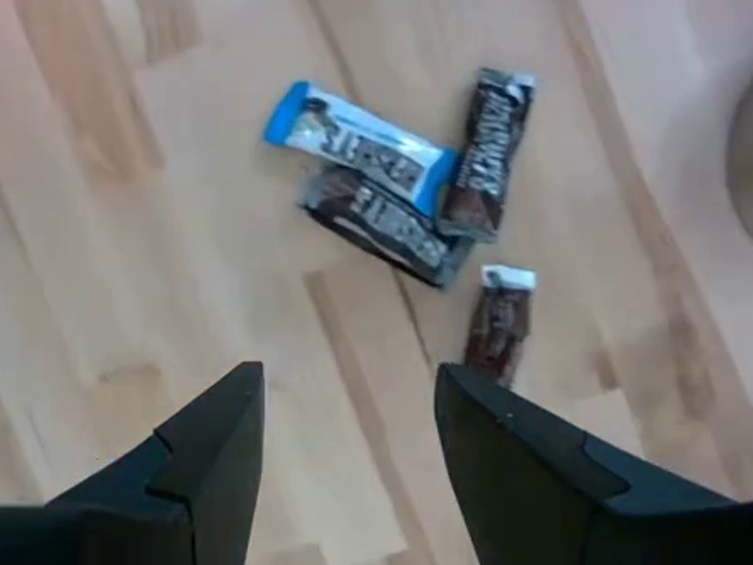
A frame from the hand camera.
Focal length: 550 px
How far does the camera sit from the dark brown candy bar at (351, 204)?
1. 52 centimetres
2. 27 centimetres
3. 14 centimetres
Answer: 2
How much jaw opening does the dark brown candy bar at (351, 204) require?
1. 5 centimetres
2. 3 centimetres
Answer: 2
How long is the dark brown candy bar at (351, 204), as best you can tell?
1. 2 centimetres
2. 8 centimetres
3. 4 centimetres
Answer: 2
